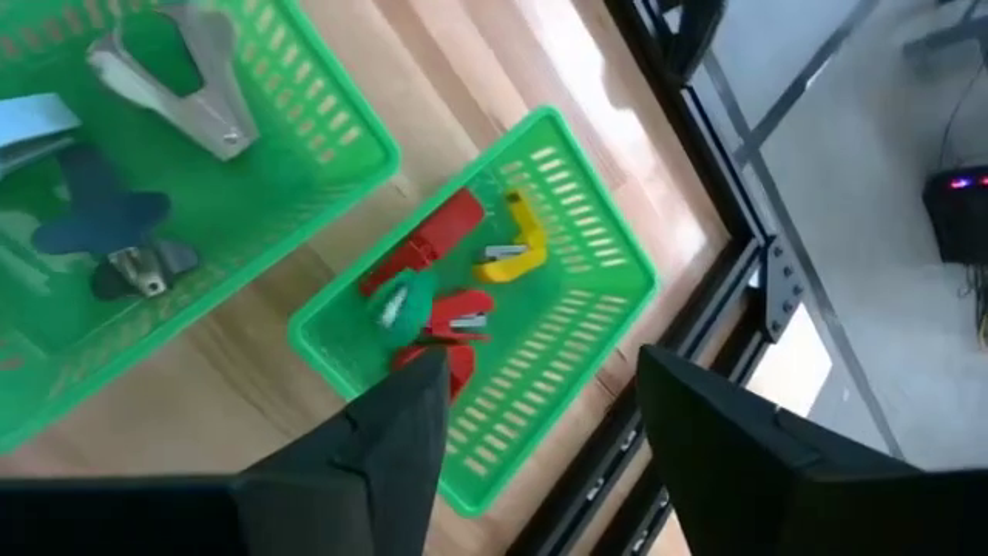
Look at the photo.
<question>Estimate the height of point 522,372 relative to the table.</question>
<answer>2.5 cm</answer>
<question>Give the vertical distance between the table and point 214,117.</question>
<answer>1.9 cm</answer>
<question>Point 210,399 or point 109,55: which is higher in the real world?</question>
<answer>Point 109,55</answer>
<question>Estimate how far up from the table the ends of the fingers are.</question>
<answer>16.0 cm</answer>
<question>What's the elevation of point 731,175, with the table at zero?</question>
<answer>1.8 cm</answer>
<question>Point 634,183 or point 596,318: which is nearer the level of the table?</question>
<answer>Point 634,183</answer>
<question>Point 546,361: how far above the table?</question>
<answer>3.2 cm</answer>
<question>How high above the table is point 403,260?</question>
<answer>2.2 cm</answer>
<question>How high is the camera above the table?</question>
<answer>24.6 cm</answer>
